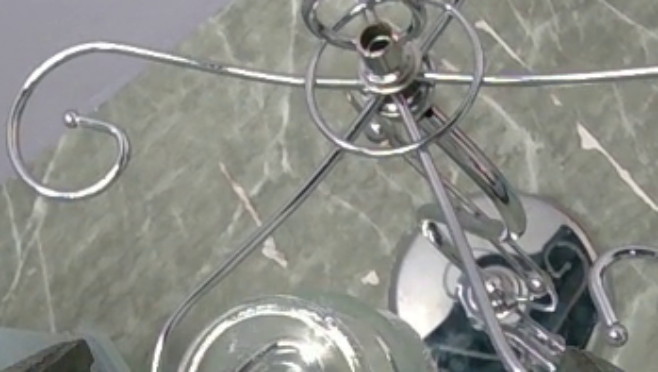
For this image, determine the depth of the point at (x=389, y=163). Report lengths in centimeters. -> 60.2 centimeters
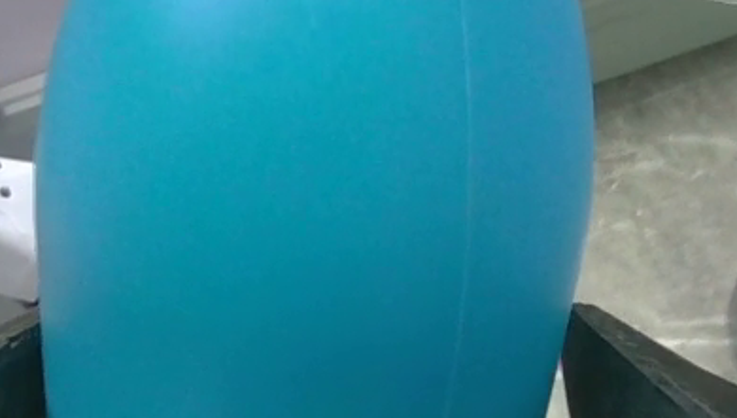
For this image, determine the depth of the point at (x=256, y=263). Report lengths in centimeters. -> 9.1 centimeters
